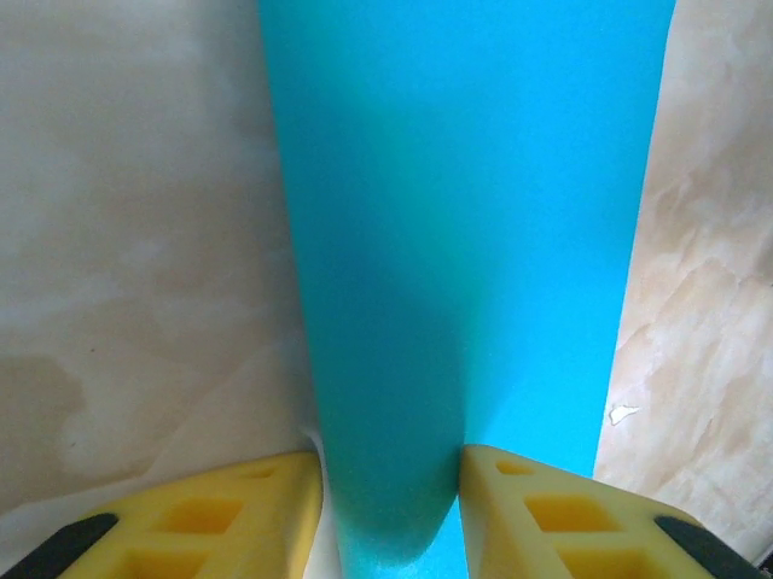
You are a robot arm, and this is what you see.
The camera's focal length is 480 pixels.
If this picture were projected onto a screen, which side would the small whitish fleck at x=621, y=413 be on for the audience in front: right or left? right
Left or right: which direction should I push the small whitish fleck at x=621, y=413 to close its gap with the photo's centre line? left
